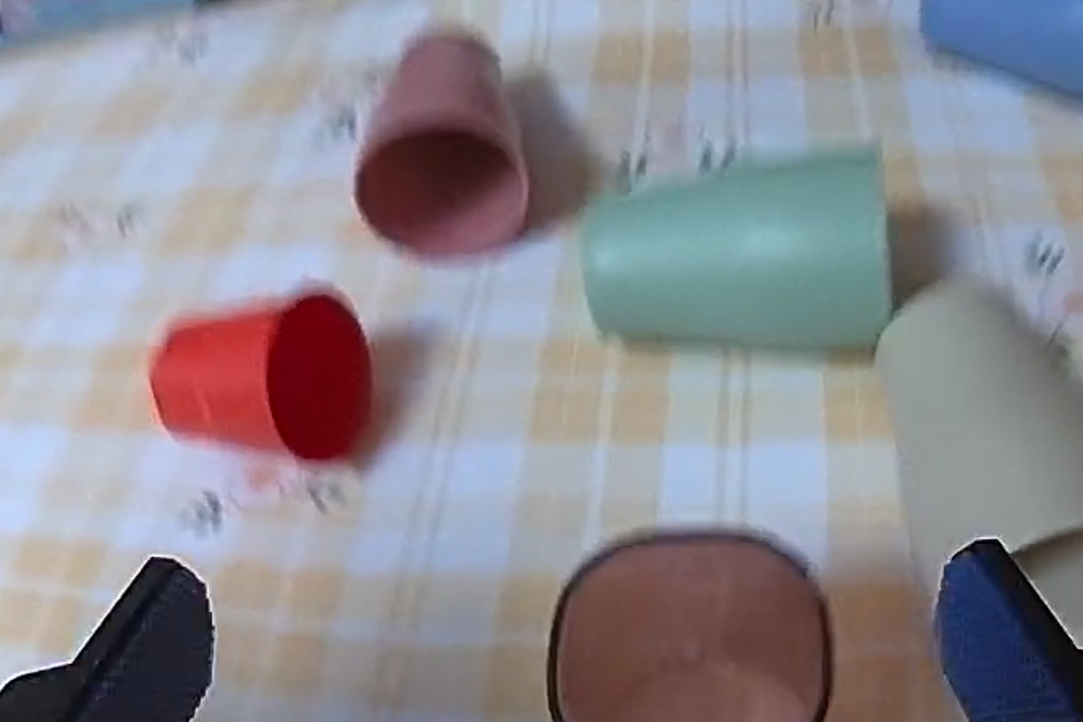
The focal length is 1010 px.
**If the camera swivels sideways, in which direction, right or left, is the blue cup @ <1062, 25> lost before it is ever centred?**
Left

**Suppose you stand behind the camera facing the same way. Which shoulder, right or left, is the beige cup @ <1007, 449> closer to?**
Right

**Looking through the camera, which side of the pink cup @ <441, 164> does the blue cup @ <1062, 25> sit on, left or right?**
Right

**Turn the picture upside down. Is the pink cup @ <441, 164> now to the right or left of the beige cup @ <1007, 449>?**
Right

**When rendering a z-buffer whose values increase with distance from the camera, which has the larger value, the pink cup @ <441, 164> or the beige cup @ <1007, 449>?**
The pink cup

